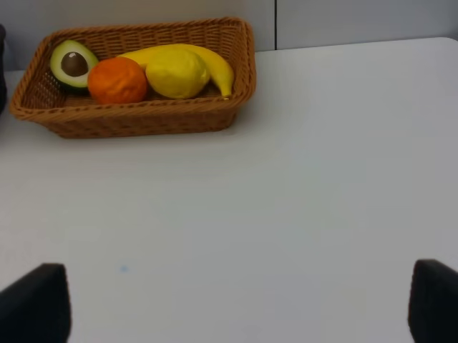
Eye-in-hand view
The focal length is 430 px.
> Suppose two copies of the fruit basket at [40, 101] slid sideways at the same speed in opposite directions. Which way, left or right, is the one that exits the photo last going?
right
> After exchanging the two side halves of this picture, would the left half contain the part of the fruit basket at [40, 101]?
no
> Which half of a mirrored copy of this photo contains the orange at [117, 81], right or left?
right
